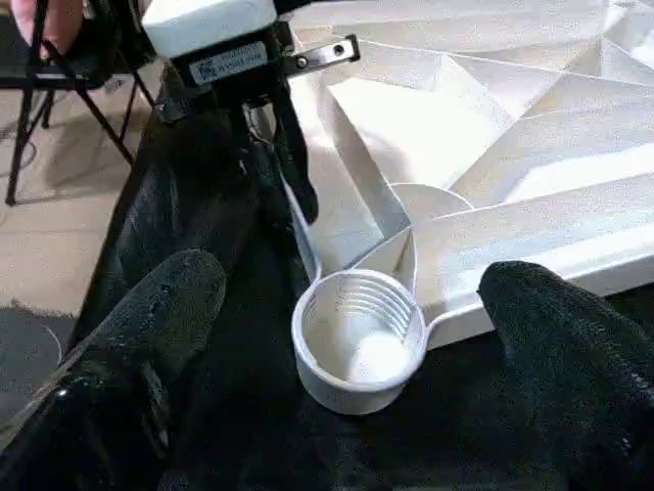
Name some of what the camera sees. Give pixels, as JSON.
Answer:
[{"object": "corner socket", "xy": [357, 332]}]

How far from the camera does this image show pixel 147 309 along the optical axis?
74mm

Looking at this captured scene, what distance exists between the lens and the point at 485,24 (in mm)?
386

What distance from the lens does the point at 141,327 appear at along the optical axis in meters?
0.07

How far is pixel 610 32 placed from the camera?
1.299 feet

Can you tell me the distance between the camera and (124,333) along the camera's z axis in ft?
0.22

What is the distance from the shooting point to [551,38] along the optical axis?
0.40 m
